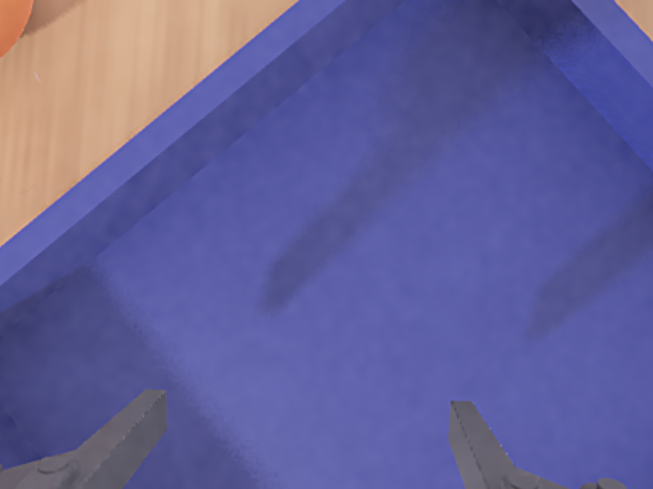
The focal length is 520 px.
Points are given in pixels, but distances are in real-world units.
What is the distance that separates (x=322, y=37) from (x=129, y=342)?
4.01 inches

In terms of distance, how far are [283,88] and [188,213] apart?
0.149ft

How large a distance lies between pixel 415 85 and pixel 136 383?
0.119m

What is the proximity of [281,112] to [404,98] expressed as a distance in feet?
0.120

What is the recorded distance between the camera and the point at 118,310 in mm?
156

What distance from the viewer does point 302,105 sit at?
0.519ft

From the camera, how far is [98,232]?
0.480 ft

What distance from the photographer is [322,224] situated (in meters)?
0.154

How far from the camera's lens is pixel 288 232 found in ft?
0.505

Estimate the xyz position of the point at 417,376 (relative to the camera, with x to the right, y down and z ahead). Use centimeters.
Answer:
(2.6, 3.8, 14.6)

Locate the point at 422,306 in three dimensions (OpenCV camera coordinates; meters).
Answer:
(0.028, 0.018, 0.148)

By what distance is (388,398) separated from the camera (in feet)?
0.480

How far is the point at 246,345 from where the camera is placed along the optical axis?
15.1 centimetres

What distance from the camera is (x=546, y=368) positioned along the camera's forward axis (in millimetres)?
144
